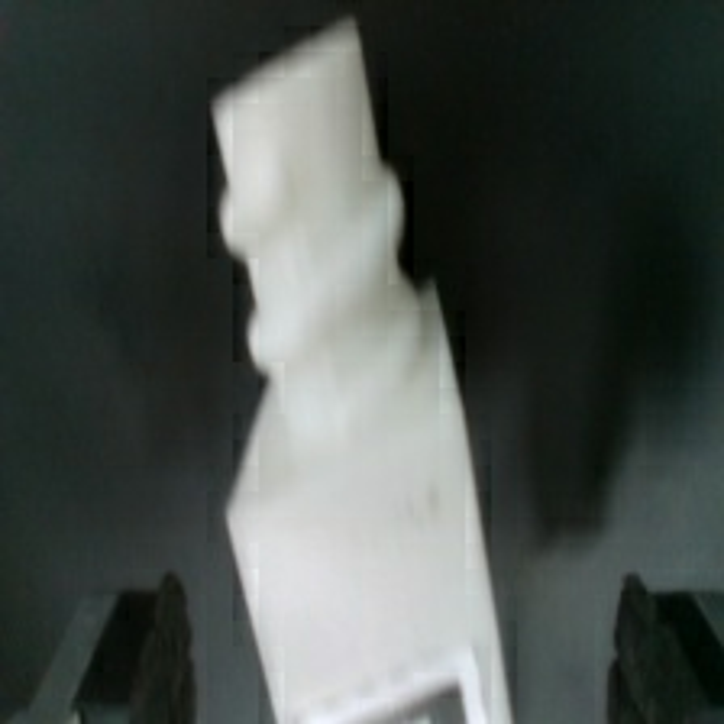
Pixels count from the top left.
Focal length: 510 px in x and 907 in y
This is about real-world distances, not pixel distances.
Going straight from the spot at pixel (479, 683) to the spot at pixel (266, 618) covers 28mm.
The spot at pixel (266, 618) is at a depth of 66mm.
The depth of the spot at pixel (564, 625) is 99mm.
